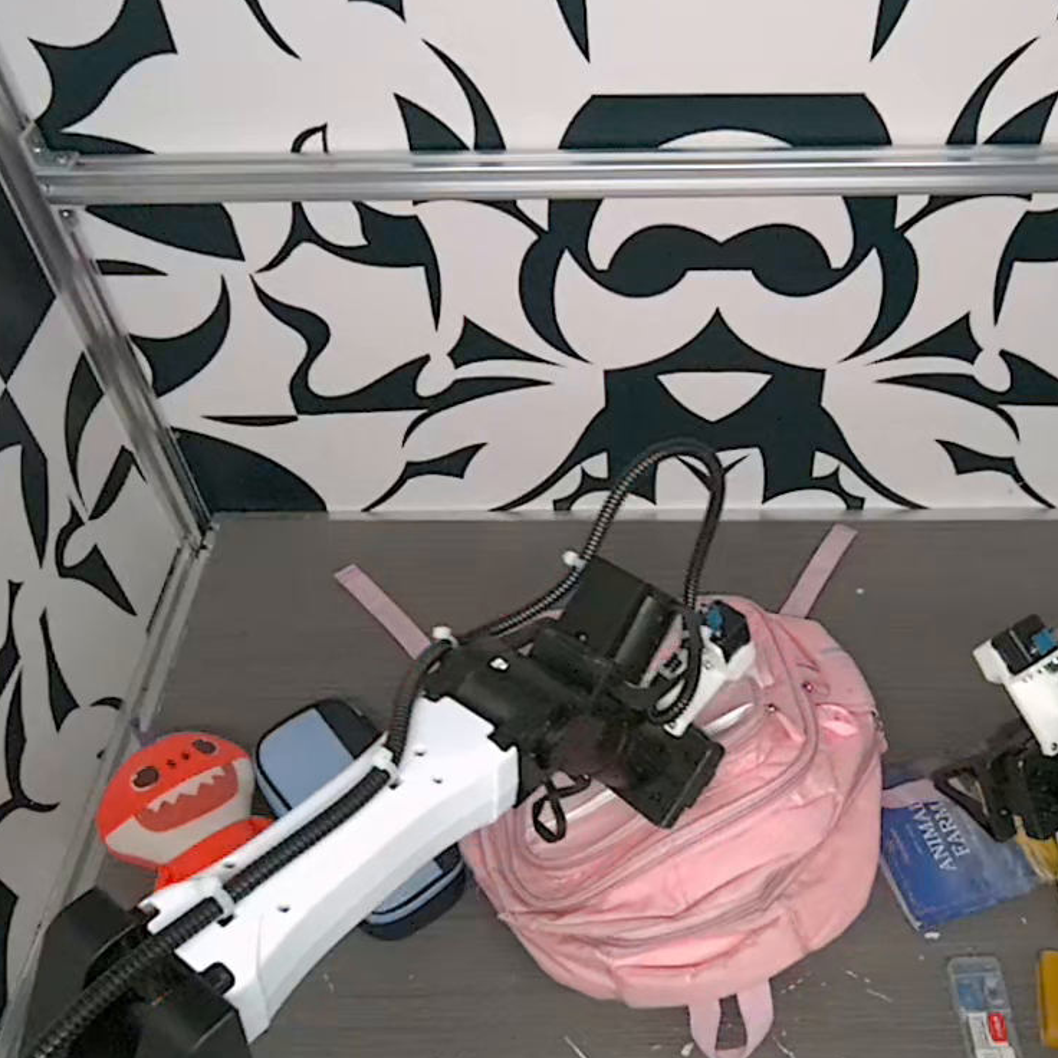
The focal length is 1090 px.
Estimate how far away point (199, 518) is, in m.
1.27
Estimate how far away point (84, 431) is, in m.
1.08
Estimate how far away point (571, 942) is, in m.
0.80
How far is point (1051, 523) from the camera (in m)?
1.27
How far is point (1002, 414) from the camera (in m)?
1.19
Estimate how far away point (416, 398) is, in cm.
117.1
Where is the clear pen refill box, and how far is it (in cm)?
(988, 1029), 85.5 cm
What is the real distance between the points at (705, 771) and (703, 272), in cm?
55.5
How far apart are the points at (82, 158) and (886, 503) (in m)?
0.88
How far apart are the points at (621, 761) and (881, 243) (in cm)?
62.2
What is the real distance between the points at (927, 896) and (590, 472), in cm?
59.9
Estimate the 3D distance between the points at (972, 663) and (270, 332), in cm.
76.5
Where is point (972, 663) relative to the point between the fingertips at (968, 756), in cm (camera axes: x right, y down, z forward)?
-1.6, -7.6, -6.9
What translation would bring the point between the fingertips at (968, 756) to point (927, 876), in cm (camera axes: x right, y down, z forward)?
-1.1, 11.4, 8.5
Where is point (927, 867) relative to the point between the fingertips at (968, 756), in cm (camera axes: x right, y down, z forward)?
-0.9, 10.8, 9.4
